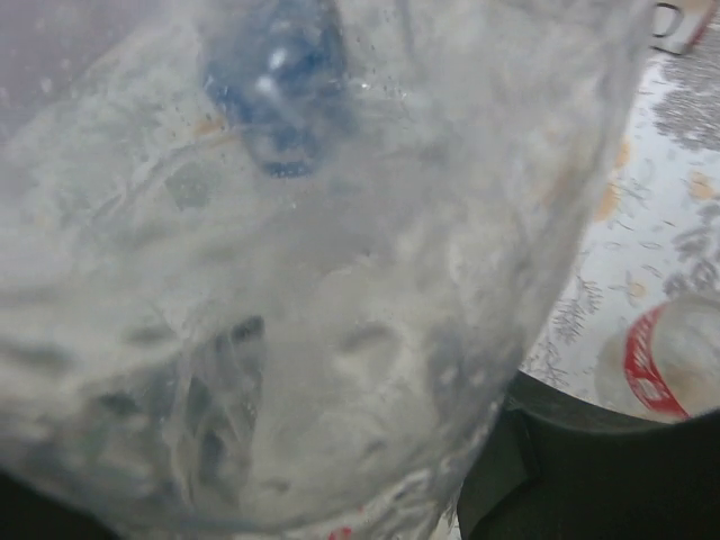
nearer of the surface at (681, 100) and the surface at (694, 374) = the surface at (694, 374)
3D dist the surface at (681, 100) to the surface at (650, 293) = 16 centimetres
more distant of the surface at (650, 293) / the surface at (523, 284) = the surface at (523, 284)
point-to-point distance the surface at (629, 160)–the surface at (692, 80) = 9 centimetres
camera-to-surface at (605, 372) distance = 28 centimetres
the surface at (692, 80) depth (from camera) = 33 centimetres
